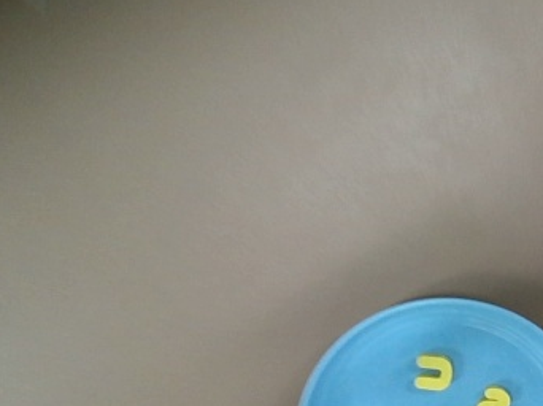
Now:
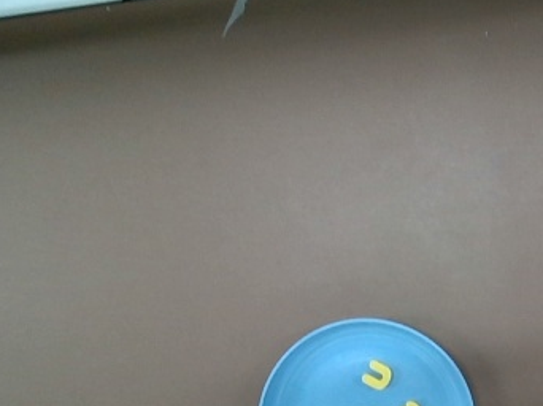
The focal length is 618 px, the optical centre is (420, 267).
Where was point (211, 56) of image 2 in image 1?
[44, 42]
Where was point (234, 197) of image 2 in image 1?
[157, 218]
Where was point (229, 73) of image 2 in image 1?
[77, 56]
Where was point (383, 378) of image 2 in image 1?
[442, 373]
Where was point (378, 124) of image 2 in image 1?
[301, 43]
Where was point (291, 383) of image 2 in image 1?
out of view
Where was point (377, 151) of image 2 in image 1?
[314, 80]
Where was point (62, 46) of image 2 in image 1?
out of view
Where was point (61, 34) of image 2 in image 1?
out of view
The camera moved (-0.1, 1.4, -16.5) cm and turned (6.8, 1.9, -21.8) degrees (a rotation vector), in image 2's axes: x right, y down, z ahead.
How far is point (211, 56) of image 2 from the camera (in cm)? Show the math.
Same point in image 1: (44, 42)
Lens distortion: too large to triangulate
Depth by eye ≈ 58.2 cm
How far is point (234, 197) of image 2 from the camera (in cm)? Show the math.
Same point in image 1: (157, 218)
Lens distortion: small
With the camera's turn undone = (157, 218) rotated by (-6.8, -1.9, 21.8) degrees = (160, 191)
Disparity in x = 160 − 234 = -74 px
Pixels from centre = 160 − 420 = -260 px
Depth = (focal length × move right − pixels from centre × move ahead) / disparity = (618 × (-0.1) − (-260) × (-16.5)) / (-74) = (-61.8 − 4290) / (-74) = -4351.8 / (-74) = 58.8 cm
